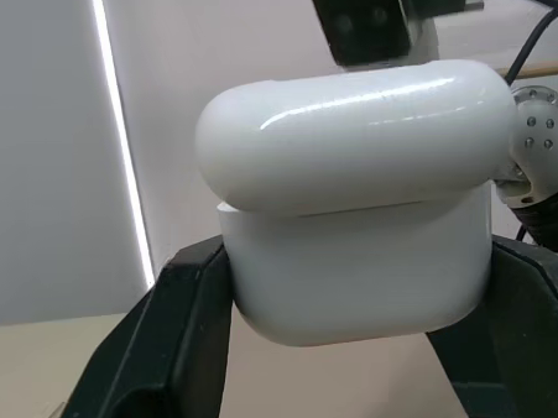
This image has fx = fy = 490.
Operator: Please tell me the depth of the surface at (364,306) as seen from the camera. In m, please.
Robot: 0.089 m
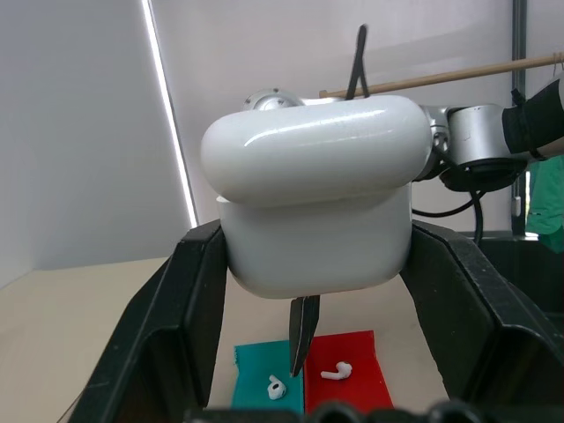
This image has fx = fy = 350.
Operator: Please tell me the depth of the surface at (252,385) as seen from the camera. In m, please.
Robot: 0.328 m
